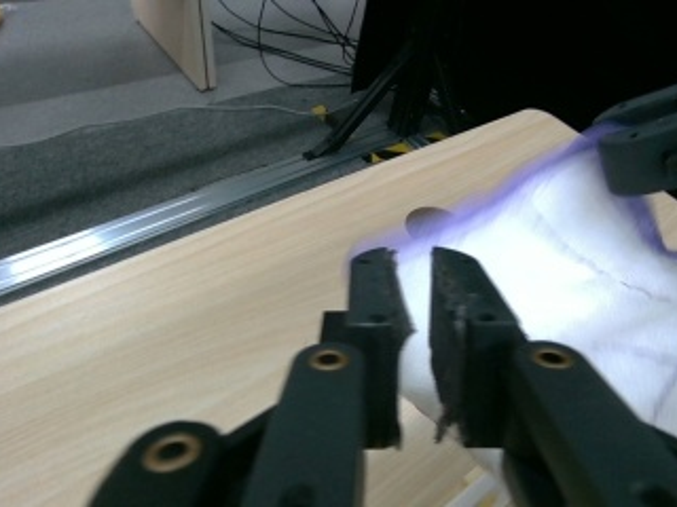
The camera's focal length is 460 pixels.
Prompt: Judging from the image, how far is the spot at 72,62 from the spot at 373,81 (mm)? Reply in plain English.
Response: The distance is about 964 mm.

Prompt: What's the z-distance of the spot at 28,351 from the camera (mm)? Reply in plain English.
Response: Depth: 264 mm.

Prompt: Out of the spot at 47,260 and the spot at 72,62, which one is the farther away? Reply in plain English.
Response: That would be the spot at 72,62.

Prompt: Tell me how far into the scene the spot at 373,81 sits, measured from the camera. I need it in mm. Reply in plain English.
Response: That's 1389 mm.

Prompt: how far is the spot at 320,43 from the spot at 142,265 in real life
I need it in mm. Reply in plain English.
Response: Just about 1720 mm.

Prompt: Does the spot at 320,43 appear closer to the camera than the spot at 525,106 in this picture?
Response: no

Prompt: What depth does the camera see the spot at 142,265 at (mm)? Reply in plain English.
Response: About 309 mm.

